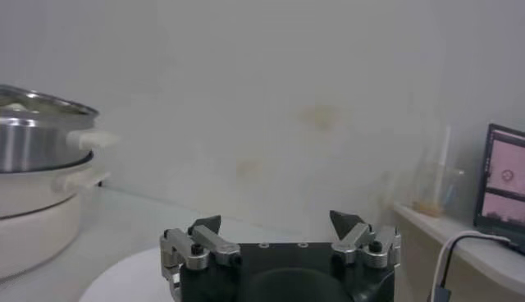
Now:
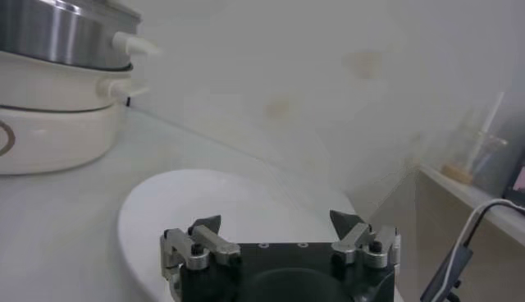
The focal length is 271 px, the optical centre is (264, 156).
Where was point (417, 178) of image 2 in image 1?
[393, 218]
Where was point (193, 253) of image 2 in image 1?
on the gripper
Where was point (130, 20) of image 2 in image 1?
[86, 117]
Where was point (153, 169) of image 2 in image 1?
[121, 252]
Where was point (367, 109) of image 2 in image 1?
[331, 158]
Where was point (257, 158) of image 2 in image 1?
[233, 220]
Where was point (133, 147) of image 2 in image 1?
[102, 231]
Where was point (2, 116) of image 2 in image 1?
out of view
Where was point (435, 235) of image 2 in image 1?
[424, 273]
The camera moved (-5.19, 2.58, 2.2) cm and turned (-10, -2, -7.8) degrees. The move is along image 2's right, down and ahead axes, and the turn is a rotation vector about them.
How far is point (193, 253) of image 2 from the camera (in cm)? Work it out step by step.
In image 1: it moves with the camera, so can't triangulate
Depth ~ 14.5 cm
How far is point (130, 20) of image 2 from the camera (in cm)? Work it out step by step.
In image 1: (86, 117)
Lens distortion: small
Corrected for the turn = (86, 117) rotated by (10, 2, 7.8) degrees = (101, 44)
Disparity in x = 101 - 130 = -29 px
Pixels from centre = 101 - 264 = -163 px
Depth = (focal length * move right - pixels from centre * move ahead) / disparity = (271 * (-5.19) - (-163) * 2.2) / (-29) = (-1406.49 - (-358.6)) / (-29) = -1047.89 / (-29) = 36.1 cm
